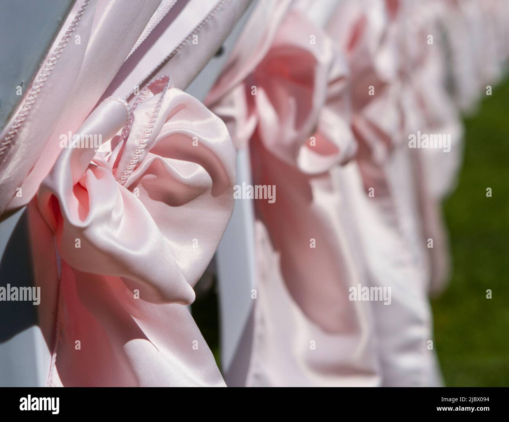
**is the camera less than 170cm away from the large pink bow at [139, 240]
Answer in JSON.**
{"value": true}

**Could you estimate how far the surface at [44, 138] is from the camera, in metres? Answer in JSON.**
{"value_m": 0.846}

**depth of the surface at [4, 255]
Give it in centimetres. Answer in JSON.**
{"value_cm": 86.8}

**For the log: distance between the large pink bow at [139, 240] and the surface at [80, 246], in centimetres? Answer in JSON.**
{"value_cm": 4.8}

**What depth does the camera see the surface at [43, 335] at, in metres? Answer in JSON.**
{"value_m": 0.898}

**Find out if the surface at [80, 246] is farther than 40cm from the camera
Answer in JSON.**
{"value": true}

